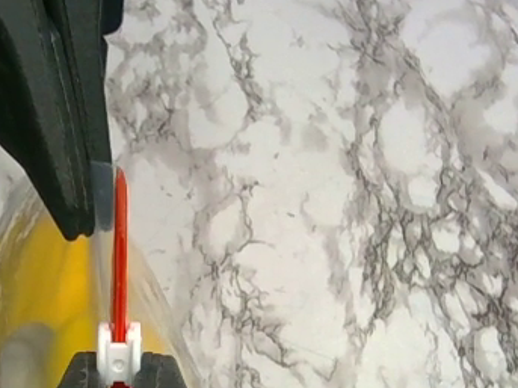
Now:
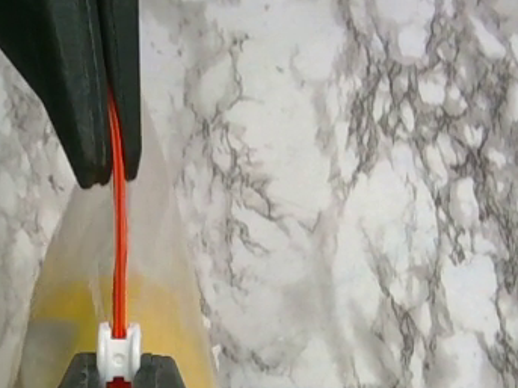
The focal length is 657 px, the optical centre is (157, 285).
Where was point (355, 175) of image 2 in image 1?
[372, 322]
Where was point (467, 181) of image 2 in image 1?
[491, 331]
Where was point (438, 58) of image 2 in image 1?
[450, 207]
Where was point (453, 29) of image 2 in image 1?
[463, 181]
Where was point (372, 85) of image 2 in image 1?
[384, 232]
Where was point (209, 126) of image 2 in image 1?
[218, 268]
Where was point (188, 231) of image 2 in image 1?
[194, 376]
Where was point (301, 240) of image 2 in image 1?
out of view
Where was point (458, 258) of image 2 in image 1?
out of view
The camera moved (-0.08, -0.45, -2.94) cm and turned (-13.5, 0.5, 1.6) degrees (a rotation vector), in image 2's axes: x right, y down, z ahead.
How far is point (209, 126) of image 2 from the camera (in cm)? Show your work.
Match in image 1: (218, 268)
Lens distortion: small
Without the rotation = (218, 268) rotated by (13.5, -0.5, -1.6) degrees = (212, 108)
Parallax in y = 108 - 126 = -18 px
Pixels from centre = 108 - 285 = -177 px
Depth = (focal length * move down - pixels from centre * move ahead) / parallax = (657 * (-0.45) - (-177) * (-2.94)) / (-18) = (-295.65 - 520.38) / (-18) = -816.03 / (-18) = 45.3 cm
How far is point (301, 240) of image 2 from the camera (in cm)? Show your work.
Match in image 1: out of view, so can't triangulate
Estimated depth: about 44.4 cm
